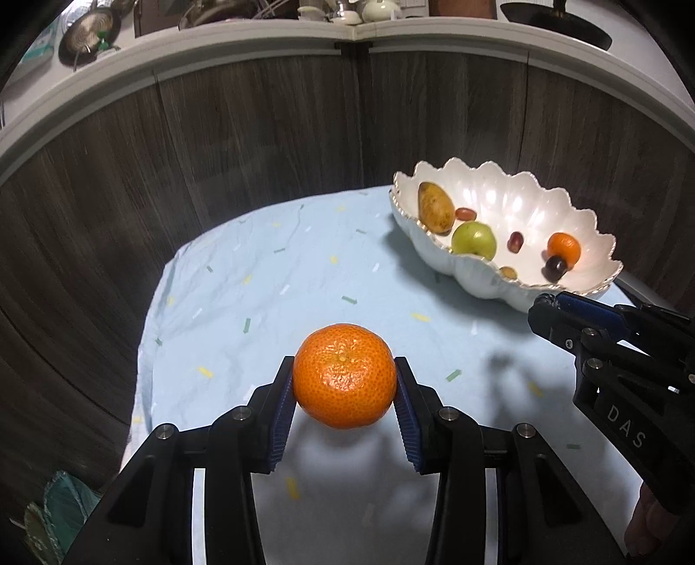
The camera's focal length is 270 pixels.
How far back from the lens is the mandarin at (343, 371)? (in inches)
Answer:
3.7
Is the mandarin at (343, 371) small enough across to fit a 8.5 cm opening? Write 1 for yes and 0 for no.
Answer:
1
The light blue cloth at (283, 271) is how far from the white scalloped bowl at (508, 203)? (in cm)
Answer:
33.1
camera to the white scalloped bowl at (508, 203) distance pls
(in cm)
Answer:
32.5
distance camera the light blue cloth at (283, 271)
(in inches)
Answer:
11.1
